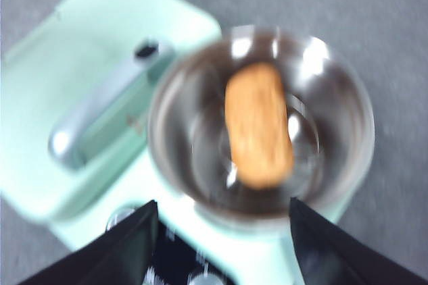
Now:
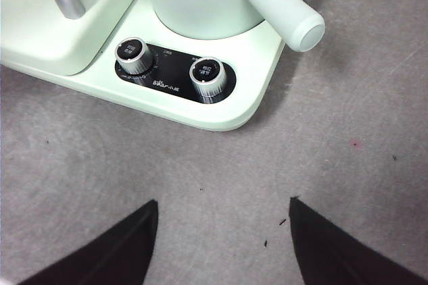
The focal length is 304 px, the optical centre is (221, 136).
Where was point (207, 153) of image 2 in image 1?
out of view
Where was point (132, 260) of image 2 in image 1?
on the gripper
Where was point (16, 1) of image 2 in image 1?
[11, 108]
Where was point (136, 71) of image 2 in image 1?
hidden
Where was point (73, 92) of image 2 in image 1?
hidden
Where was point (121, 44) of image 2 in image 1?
[116, 222]
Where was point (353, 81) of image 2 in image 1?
out of view
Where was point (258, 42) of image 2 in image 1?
[277, 263]
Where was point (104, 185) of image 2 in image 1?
out of view
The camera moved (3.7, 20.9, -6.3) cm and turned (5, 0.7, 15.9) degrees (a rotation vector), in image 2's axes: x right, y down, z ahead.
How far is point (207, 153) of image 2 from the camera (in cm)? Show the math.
Same point in image 1: out of view, so can't triangulate
Estimated depth ≈ 33.0 cm
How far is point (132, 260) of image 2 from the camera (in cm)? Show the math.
Same point in image 1: it moves with the camera, so can't triangulate
Estimated depth ≈ 9.6 cm
